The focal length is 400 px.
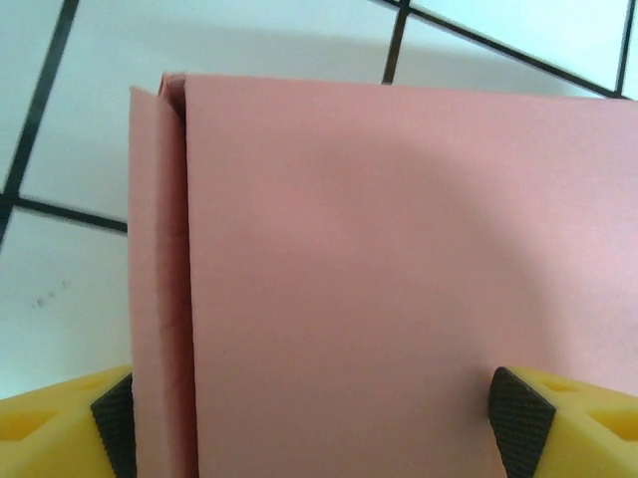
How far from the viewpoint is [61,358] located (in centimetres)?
11.0

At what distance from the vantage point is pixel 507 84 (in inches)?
5.90

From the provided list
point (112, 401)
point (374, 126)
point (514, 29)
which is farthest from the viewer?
point (514, 29)

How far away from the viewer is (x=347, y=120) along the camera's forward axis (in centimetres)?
9.8

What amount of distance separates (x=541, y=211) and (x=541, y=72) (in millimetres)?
80

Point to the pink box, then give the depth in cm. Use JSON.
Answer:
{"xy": [399, 270], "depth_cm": 9.7}

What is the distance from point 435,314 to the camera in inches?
3.84

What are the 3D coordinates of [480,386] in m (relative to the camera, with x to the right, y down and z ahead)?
(0.041, 0.037, 0.099)

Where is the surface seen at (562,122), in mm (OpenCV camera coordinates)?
(69, -33, 110)

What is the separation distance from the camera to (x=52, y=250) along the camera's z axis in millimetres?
110

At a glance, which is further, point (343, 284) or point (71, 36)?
point (71, 36)

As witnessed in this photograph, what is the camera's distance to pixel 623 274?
111 millimetres

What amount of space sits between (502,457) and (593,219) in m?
0.069

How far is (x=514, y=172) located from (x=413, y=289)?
44 millimetres

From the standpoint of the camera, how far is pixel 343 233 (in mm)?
94

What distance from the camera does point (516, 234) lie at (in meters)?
0.105

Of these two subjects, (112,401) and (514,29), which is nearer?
(112,401)

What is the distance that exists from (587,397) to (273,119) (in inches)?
3.40
